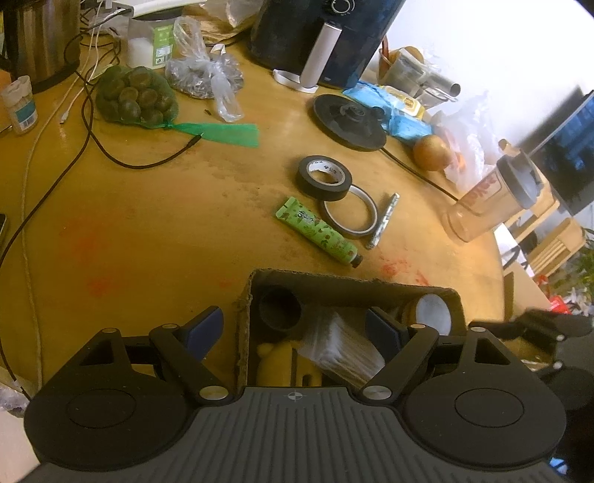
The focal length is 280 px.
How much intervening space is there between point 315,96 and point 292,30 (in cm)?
14.4

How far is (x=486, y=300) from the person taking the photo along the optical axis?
16.29 inches

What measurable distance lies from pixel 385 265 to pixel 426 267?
0.08 meters

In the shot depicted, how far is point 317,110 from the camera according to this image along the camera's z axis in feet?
1.41

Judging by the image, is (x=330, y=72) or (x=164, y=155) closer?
(x=164, y=155)

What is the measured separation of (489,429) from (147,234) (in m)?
0.29

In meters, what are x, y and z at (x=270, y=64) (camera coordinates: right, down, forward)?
(-0.048, -0.367, 0.462)

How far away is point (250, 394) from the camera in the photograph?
61mm

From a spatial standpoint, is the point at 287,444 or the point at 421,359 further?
the point at 421,359

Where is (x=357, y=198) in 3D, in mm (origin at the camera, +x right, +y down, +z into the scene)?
(89, -72, 384)

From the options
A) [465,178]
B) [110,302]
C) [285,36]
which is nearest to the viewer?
[110,302]

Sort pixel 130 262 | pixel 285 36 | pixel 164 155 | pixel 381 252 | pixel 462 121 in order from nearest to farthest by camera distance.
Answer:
pixel 130 262 → pixel 164 155 → pixel 381 252 → pixel 285 36 → pixel 462 121

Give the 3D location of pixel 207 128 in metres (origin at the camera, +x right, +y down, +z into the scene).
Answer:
(-0.117, -0.162, 0.335)

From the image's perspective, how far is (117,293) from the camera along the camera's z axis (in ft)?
0.72

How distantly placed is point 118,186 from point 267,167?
0.19 metres

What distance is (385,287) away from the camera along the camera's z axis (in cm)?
24.6

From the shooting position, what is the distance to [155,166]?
0.953 feet

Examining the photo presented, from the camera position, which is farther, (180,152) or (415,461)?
(180,152)

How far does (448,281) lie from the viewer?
0.39 m

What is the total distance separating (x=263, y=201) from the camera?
32.3 cm

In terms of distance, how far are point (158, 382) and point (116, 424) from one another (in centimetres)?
1.8

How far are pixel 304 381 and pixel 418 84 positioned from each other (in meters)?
0.63

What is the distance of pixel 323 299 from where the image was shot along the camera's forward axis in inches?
10.41
